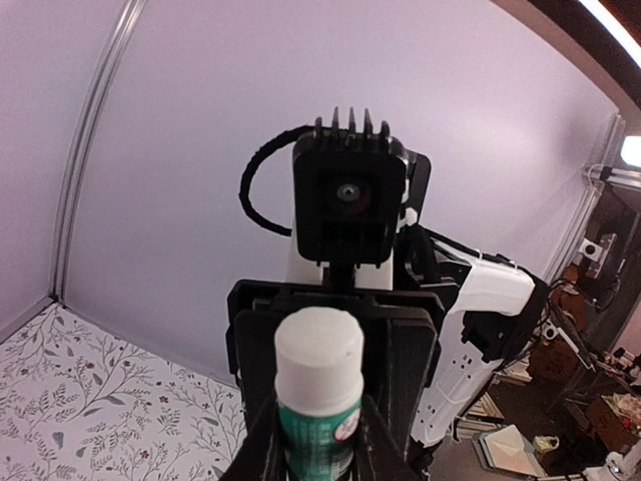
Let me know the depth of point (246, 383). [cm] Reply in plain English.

The estimated depth of point (246, 383) from the camera is 11.9 cm.

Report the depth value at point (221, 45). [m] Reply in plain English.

In camera coordinates, point (221, 45) has a depth of 0.523 m.

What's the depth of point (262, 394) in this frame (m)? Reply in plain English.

Along the camera's viewing axis, point (262, 394) is 0.113 m out.

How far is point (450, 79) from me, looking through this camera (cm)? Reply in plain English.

Point (450, 79) is at a depth of 55.4 cm.

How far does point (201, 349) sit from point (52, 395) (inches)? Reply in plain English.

Between point (52, 395) and point (201, 349), the distance is 13.1 in.

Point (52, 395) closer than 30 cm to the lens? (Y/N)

N.

